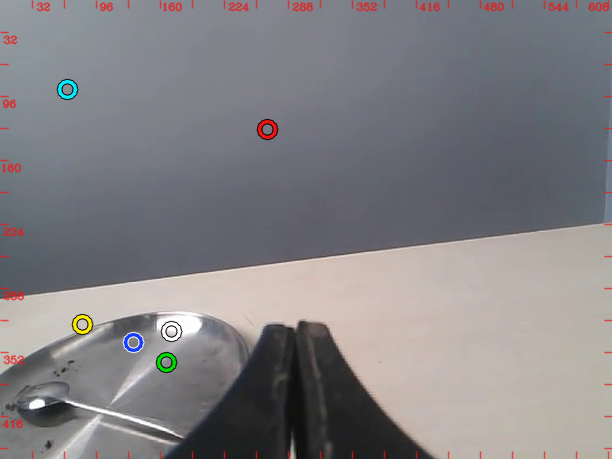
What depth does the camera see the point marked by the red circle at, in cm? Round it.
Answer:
81
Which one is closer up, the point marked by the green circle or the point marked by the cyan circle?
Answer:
point marked by the green circle
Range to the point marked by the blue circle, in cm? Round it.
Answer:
56
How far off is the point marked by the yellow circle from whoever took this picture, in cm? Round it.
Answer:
63
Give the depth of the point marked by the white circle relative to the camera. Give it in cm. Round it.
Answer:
56
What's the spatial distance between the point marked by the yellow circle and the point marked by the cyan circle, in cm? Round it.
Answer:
37
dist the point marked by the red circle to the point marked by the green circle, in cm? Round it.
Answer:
41
